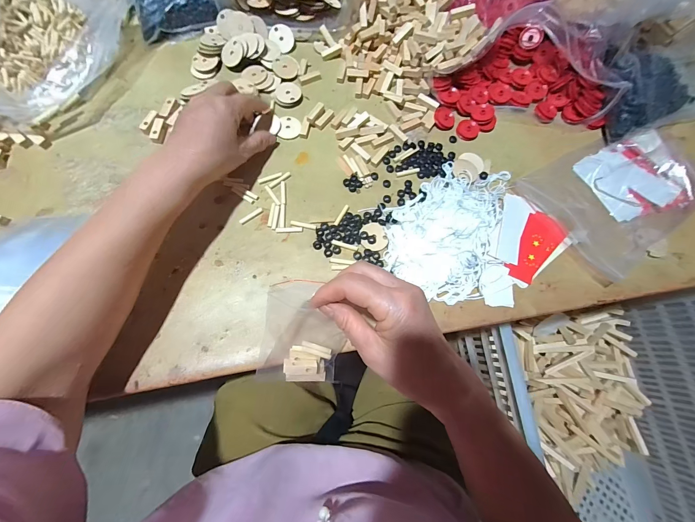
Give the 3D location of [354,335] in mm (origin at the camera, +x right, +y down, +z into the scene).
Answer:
(5, 58, 233)

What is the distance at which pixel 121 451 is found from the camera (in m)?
0.885

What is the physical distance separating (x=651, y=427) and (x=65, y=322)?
3.060ft

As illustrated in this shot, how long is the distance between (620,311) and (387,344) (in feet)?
2.168

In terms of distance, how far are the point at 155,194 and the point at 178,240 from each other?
0.270 feet

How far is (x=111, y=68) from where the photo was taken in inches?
15.66

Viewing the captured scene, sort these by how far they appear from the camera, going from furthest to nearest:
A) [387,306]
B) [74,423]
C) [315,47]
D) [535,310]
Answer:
[315,47] → [535,310] → [74,423] → [387,306]

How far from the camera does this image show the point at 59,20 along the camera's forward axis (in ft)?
1.316

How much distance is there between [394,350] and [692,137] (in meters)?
0.514

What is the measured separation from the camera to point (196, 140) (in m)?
0.286

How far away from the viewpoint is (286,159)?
1.235ft

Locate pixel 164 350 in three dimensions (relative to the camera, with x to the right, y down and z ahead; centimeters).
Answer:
(-18.4, 9.0, 30.2)

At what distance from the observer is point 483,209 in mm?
348

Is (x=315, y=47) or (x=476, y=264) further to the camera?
(x=315, y=47)

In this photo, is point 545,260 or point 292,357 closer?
point 292,357

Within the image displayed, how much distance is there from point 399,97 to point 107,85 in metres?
0.387

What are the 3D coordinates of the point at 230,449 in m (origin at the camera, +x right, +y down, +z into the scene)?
(-0.146, 0.237, 0.376)

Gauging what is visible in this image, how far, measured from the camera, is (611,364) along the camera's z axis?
0.614 m

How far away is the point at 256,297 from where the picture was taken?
0.323m

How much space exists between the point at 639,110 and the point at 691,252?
0.179 metres

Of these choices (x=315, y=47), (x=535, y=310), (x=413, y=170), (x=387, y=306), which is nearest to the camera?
(x=387, y=306)

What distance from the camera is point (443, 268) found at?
0.326 meters

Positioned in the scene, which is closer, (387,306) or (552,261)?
(387,306)
